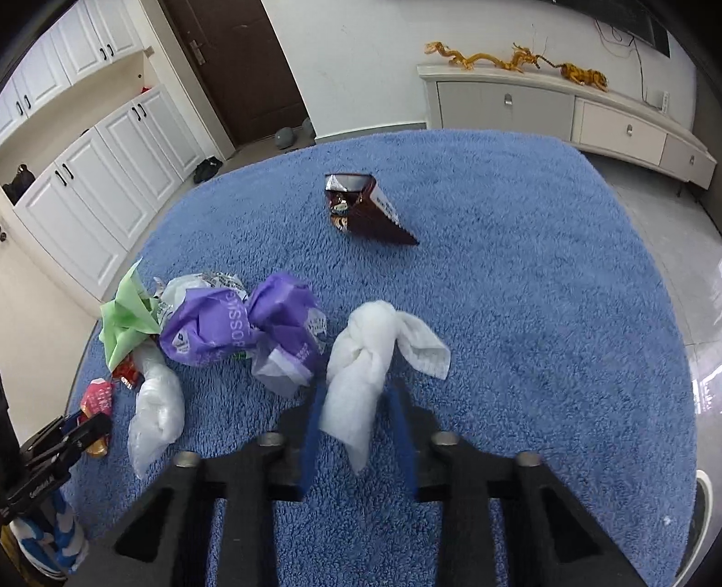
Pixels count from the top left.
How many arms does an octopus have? An octopus has eight arms.
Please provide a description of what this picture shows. A black two-fingered gripper is positioned around a twisted white item on a blue-covered surface, with crumpled wrappers nearby and cabinets and a dark door in the background.
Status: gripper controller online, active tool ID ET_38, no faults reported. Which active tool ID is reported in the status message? ET_38
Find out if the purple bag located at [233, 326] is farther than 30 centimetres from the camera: No.
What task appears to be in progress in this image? Picking up crumpled litter
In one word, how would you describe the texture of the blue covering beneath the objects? Fuzzy
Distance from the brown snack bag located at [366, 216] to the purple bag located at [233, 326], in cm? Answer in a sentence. The distance is about 9.7 centimetres.
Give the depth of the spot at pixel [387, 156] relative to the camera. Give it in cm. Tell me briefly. Close to 25.6 centimetres.
